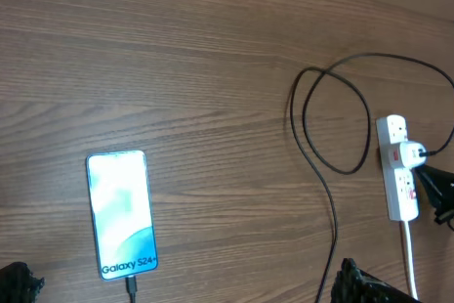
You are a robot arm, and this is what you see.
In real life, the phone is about 16 cm long.
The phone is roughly 7 cm across.
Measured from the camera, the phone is 41 cm away.
